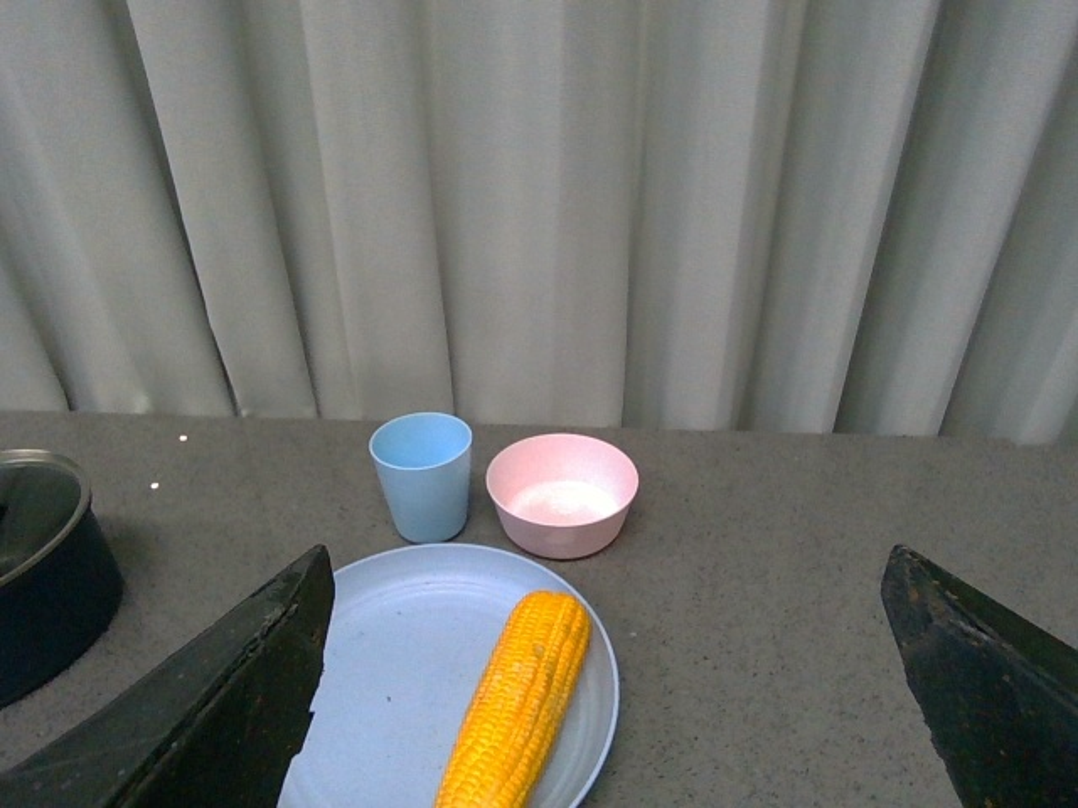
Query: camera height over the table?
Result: about 36.1 cm
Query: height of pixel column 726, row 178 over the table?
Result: about 24.5 cm
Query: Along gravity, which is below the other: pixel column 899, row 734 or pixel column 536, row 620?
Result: pixel column 899, row 734
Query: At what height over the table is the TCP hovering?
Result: about 29.1 cm
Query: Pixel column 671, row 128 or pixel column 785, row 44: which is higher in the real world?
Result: pixel column 785, row 44
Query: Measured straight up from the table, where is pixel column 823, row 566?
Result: about 0.0 cm
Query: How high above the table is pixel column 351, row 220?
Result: about 21.2 cm
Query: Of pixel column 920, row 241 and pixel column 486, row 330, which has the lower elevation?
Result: pixel column 486, row 330
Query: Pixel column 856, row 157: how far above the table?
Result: about 26.1 cm
